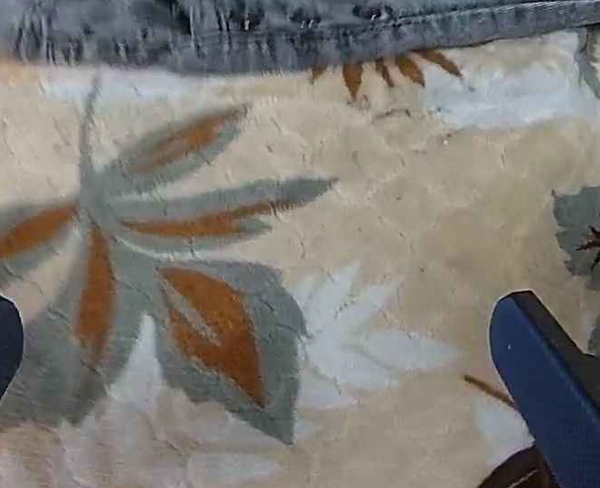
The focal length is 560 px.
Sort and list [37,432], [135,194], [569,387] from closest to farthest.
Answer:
[569,387]
[37,432]
[135,194]

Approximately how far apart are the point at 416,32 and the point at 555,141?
77 mm

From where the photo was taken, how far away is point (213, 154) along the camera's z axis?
19.3 centimetres

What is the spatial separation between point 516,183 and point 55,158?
17.2cm

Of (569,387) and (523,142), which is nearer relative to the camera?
(569,387)

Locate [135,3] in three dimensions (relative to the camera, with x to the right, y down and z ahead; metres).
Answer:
(-0.068, -0.098, 0.209)

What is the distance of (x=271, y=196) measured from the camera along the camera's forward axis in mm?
190

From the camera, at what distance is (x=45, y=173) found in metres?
0.177

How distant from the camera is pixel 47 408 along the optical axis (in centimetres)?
14.9

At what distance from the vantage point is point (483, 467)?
0.162 meters

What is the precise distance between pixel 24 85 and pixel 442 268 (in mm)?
167

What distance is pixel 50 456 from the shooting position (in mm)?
144

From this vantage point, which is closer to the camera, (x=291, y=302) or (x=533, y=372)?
(x=533, y=372)

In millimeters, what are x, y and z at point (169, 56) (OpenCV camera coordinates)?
(-51, -72, 205)

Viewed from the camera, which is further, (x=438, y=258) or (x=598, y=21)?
(x=598, y=21)

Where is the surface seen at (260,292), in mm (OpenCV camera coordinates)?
(-12, 15, 176)

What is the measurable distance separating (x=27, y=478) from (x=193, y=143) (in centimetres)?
12.6

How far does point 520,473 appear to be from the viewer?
163 millimetres

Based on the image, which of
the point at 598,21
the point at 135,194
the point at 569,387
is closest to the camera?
the point at 569,387

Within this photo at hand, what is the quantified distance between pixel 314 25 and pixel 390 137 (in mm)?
58

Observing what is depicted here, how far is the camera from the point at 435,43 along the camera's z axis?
22.7 centimetres

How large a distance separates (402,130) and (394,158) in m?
0.013

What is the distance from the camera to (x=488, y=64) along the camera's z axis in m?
0.229
